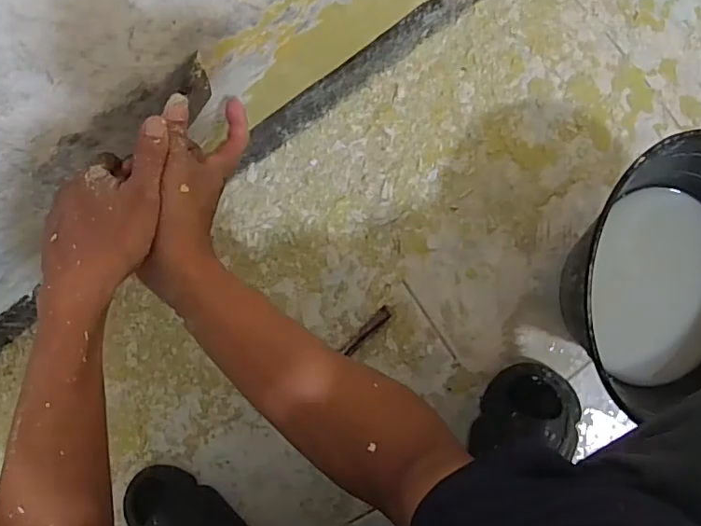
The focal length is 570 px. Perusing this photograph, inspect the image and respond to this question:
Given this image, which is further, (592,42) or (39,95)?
(592,42)

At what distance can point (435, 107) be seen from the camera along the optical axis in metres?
0.651

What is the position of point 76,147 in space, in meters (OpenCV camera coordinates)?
(-0.206, -0.087, 0.393)

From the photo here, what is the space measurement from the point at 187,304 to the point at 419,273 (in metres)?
0.330

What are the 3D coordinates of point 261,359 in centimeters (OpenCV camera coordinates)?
(-5.7, 6.5, 37.6)

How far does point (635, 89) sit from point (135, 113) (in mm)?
579

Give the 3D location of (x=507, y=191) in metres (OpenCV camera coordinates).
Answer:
(0.184, -0.076, 0.641)

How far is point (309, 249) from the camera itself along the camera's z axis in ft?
2.159

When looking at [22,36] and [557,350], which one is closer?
[22,36]

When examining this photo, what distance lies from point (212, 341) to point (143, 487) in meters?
0.384

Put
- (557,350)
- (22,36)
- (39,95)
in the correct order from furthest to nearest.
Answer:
1. (557,350)
2. (39,95)
3. (22,36)

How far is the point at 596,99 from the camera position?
632 millimetres

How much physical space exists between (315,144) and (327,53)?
0.151m

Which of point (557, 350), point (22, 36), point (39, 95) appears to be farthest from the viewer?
point (557, 350)

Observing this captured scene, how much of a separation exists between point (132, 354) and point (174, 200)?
382 millimetres

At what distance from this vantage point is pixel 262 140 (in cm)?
61.4

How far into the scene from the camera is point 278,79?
498 millimetres

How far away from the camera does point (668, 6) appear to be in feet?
2.032

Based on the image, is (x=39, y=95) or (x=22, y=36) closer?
(x=22, y=36)

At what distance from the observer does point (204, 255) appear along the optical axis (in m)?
0.372

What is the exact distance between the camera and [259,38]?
0.422 meters

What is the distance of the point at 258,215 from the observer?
661mm

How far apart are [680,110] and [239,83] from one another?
539 mm
